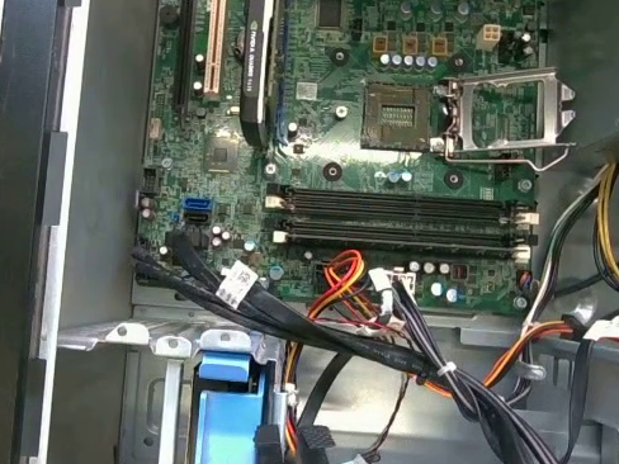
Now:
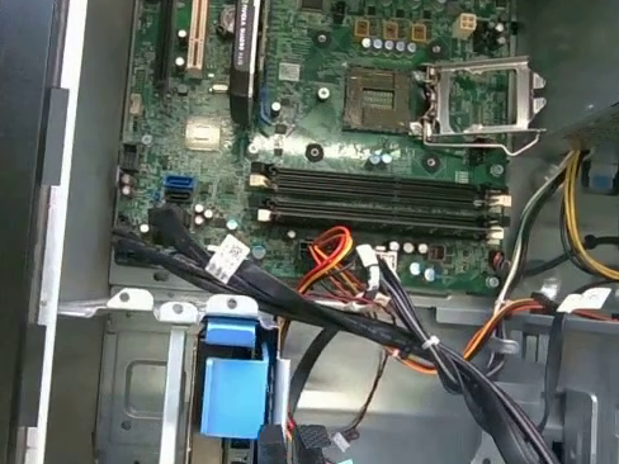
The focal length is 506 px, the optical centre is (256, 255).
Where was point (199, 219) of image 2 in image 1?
[217, 241]
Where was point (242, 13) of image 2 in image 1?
[251, 40]
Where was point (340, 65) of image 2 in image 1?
[358, 82]
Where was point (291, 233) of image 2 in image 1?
[307, 254]
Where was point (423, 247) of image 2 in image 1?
[444, 267]
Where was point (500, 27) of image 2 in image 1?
[527, 36]
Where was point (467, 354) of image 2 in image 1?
[489, 380]
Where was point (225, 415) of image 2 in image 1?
[218, 449]
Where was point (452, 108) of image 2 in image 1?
[476, 122]
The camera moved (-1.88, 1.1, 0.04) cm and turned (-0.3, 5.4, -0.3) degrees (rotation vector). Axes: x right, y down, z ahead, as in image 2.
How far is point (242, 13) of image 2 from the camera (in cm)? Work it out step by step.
In image 1: (251, 40)
Lens distortion: small
Without the rotation = (251, 40) rotated by (0.3, -5.4, 0.3) degrees = (204, 36)
Shift in x = 204 - 242 = -38 px
Pixels from centre = 204 - 256 = -52 px
Depth = (focal length * move right - pixels from centre * move ahead) / shift = (506 * (-1.88) - (-52) * 0.04) / (-38) = (-951.28 - (-2.08)) / (-38) = -949.2 / (-38) = 25.0 cm
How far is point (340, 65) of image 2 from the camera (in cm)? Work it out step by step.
In image 1: (358, 82)
Lens distortion: small
Without the rotation = (358, 82) rotated by (0.3, -5.4, 0.3) degrees = (310, 82)
Shift in x = 310 - 340 = -30 px
Pixels from centre = 310 - 256 = 54 px
Depth = (focal length * move right - pixels from centre * move ahead) / shift = (506 * (-1.88) - 54 * 0.04) / (-30) = (-951.28 - 2.16) / (-30) = -953.44 / (-30) = 31.8 cm
